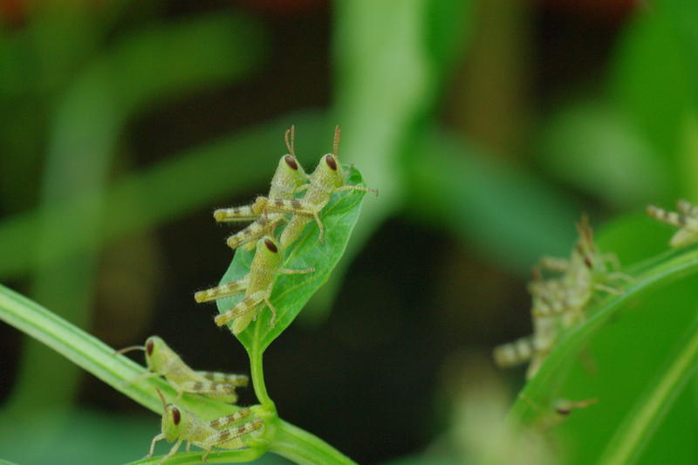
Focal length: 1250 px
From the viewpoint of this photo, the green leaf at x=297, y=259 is 95 mm away.
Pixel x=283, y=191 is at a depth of 101 mm.
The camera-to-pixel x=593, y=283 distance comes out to 107 mm.
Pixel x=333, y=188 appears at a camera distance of 98 mm.
